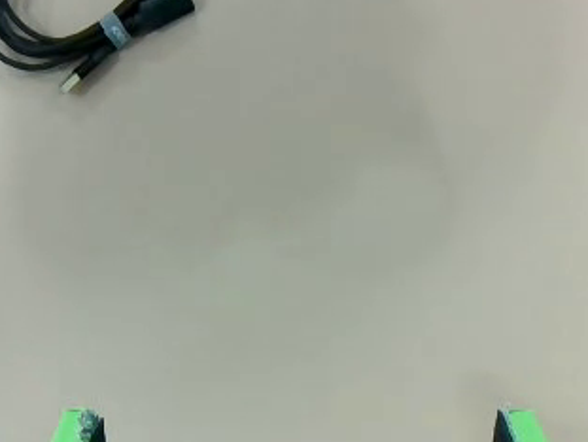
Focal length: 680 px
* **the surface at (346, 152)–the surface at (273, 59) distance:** 7.2 centimeters.
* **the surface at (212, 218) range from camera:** 37.3 centimeters.
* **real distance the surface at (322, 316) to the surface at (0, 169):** 21.6 centimeters.
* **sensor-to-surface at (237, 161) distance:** 37.9 centimeters.
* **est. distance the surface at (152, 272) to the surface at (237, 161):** 7.8 centimeters.
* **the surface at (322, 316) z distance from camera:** 35.5 centimeters.
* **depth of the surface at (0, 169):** 39.4 centimeters.
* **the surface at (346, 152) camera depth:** 37.4 centimeters.
